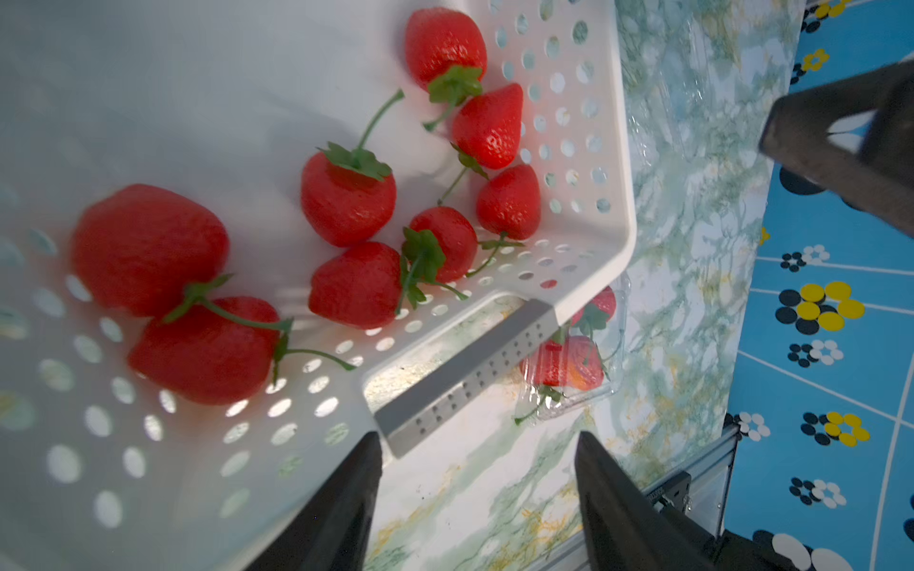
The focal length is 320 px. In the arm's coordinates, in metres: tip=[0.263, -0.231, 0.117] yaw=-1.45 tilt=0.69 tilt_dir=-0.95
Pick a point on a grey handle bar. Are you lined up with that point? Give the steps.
Grey handle bar: at (465, 366)
Going straight down, the gripper lands at: (436, 414)
Gap right in the image ≈ 0.015 m
Gap up in the image ≈ 0.011 m
Image right, in the arm's axes = (cos(yaw), sin(yaw)) = (cos(-1.45), sin(-1.45)) = (0.121, -0.993)
Image up, in the arm's axes = (-sin(yaw), cos(yaw)) = (0.993, 0.121)
Move = gap right · image right + gap up · image up = 0.015 · (0.121, -0.993) + 0.011 · (0.993, 0.121) = (0.013, -0.014) m
Goal = tip + move = (0.263, -0.231) + (0.013, -0.014) = (0.276, -0.245) m
Length of the move = √(0.013² + (-0.014)²) = 0.019 m
Lined up (within 0.02 m)? 0.019 < 0.02, so yes
